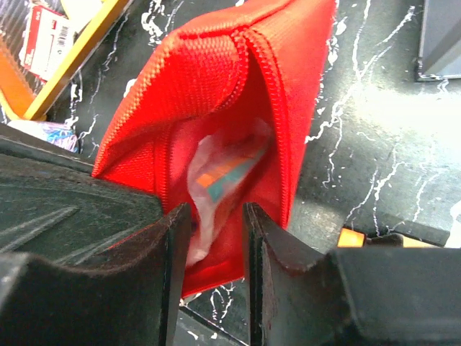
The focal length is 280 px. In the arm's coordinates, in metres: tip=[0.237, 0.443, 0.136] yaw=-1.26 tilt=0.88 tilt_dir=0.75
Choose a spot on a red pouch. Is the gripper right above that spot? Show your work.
Red pouch: pixel (245, 63)
Going straight down, the gripper lands at: (215, 207)
Gap right in the image ≈ 0.035 m
Gap up in the image ≈ 0.058 m
Image right, in the arm's axes = (cos(yaw), sin(yaw)) = (cos(-1.26), sin(-1.26)) = (0.306, -0.952)
Image up, in the arm's axes = (-sin(yaw), cos(yaw)) = (0.952, 0.306)
Move = gap right · image right + gap up · image up = 0.035 · (0.306, -0.952) + 0.058 · (0.952, 0.306) = (0.066, -0.016) m
Goal = tip + move = (0.237, 0.443) + (0.066, -0.016) = (0.303, 0.427) m
Distance to move = √(0.066² + (-0.016)²) = 0.068 m
Lined up (within 0.02 m)? 0.068 ≥ 0.02, so no
